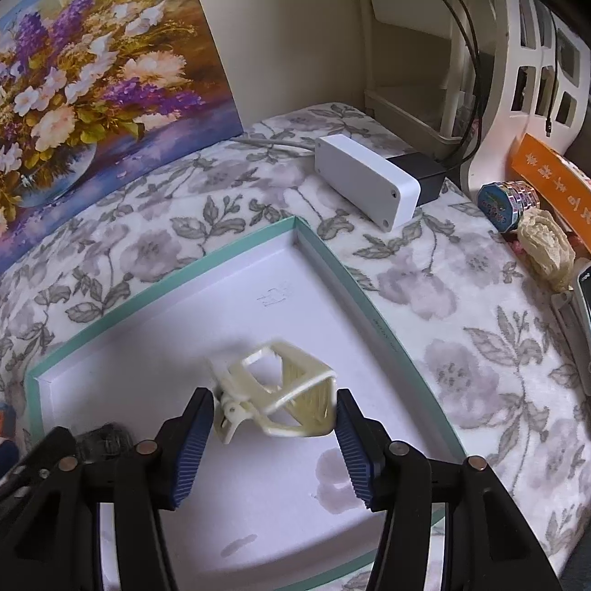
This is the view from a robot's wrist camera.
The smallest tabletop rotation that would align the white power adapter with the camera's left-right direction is 56°.
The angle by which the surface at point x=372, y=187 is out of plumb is 7°.
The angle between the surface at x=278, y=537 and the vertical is 89°.
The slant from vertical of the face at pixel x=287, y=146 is 90°.
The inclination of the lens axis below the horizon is 60°.
